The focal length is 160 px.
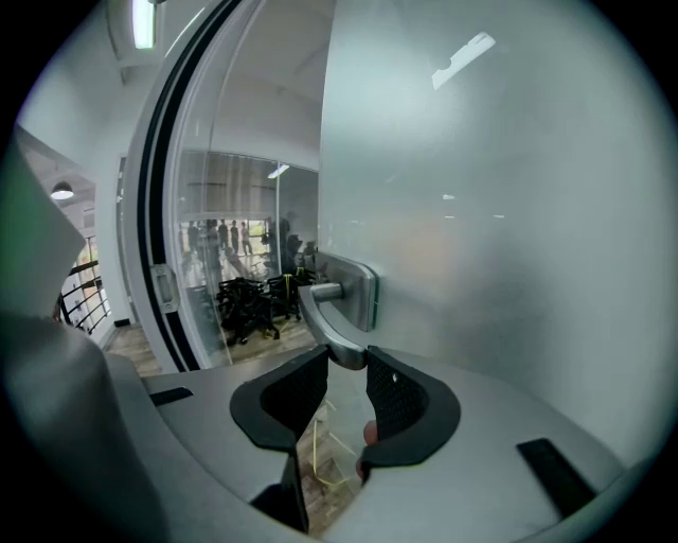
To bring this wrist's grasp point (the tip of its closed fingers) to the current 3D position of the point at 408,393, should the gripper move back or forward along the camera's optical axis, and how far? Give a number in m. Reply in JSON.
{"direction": "back", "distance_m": 0.044}

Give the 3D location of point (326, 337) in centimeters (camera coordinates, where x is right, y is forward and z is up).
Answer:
(-1.2, 10.7, -4.9)

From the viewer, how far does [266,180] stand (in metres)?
2.21

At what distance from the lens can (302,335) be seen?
154.3 cm

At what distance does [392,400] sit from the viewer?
7.1 centimetres

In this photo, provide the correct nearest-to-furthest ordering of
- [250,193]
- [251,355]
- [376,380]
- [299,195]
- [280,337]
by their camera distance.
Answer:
1. [376,380]
2. [251,355]
3. [280,337]
4. [250,193]
5. [299,195]

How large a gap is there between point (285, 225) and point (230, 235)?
908 millimetres

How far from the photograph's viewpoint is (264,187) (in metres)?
2.21

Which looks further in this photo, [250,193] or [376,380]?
[250,193]

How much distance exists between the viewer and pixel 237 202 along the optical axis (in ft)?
6.51

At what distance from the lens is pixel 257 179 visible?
2111 millimetres

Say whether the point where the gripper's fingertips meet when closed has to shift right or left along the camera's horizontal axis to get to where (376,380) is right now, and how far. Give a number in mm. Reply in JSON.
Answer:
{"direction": "right", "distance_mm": 28}

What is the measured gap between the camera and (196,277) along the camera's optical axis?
5.500 ft

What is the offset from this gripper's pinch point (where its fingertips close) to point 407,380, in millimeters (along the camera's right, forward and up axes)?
(38, -42, -1)

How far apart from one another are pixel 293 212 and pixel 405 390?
2.93 metres

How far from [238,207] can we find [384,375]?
265.5 centimetres

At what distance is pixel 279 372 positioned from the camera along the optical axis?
69 mm

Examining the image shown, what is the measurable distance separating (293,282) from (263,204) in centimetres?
136.8

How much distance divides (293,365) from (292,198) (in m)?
2.94

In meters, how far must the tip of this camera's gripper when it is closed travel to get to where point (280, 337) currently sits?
1.64

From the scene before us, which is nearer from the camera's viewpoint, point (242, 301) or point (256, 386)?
point (256, 386)

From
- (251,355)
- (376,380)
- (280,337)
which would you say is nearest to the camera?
(376,380)

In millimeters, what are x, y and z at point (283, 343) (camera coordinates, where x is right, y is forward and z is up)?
(-580, 1412, -717)

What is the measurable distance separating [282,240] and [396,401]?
9.178ft

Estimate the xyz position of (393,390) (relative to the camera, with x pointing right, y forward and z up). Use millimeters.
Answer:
(27, 71, -65)

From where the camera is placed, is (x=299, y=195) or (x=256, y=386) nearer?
(x=256, y=386)

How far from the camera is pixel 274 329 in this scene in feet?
4.79
